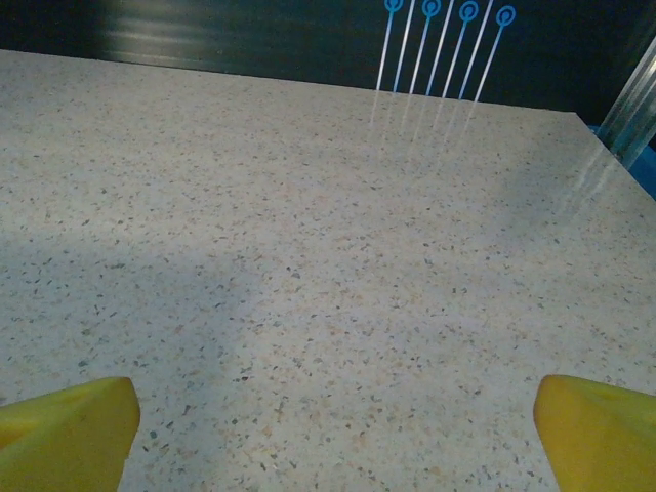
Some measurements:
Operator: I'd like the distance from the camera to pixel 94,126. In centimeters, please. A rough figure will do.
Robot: approximately 33 centimeters
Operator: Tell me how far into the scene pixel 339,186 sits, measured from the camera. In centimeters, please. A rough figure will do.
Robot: approximately 30 centimeters
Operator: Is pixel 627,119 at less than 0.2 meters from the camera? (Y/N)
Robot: N
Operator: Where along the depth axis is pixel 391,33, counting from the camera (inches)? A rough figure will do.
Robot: approximately 16 inches
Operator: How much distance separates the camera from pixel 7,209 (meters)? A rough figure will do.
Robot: approximately 0.25 meters
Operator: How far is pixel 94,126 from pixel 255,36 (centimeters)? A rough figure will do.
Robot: approximately 18 centimeters
